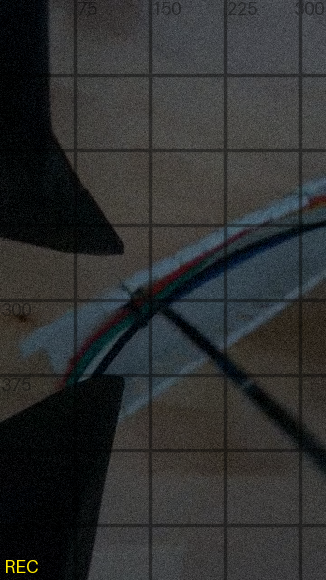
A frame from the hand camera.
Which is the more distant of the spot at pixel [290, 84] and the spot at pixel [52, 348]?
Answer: spot at pixel [290, 84]
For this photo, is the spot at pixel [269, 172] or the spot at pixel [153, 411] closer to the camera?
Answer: spot at pixel [153, 411]
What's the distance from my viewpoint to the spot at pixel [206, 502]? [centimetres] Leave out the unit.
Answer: 19.2
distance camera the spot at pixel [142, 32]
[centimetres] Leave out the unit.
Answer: 18.1
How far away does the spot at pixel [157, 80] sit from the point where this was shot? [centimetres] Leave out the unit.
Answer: 18.4
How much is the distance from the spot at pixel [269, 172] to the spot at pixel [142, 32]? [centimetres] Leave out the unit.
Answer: 12.1
